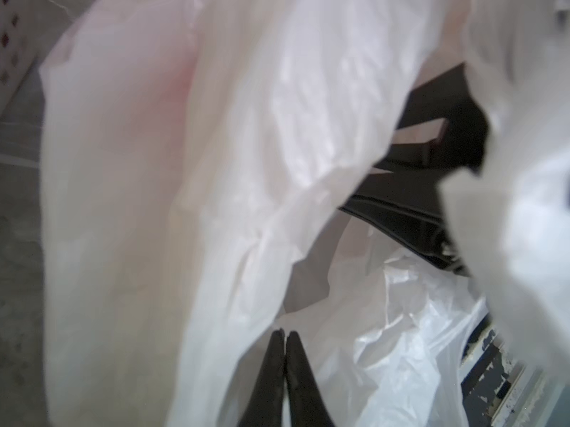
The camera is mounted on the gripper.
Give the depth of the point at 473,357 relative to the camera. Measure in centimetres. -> Approximately 20.5 centimeters.
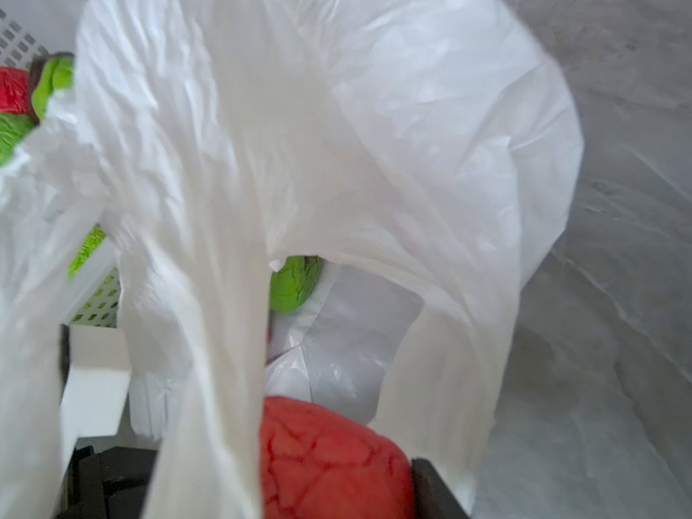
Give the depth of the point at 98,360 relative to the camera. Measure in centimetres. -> Approximately 10.9 centimeters.
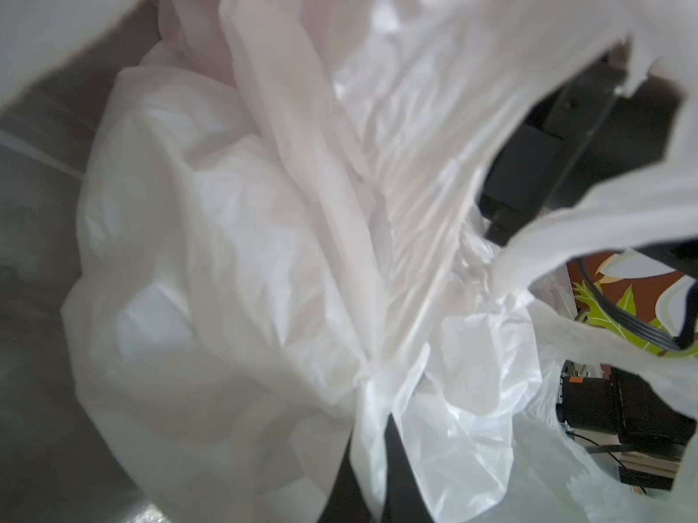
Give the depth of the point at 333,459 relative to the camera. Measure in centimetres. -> Approximately 8.2 centimeters.
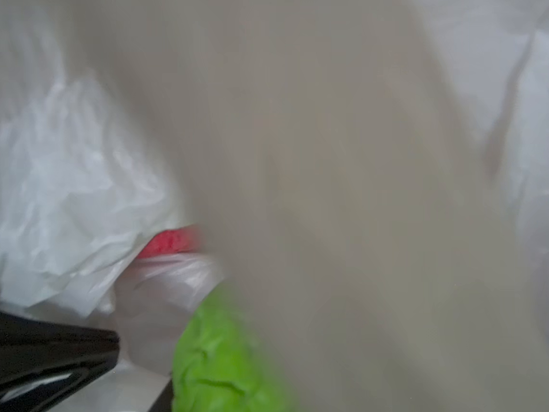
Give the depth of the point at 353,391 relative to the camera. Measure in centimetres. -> Approximately 15.2 centimeters.
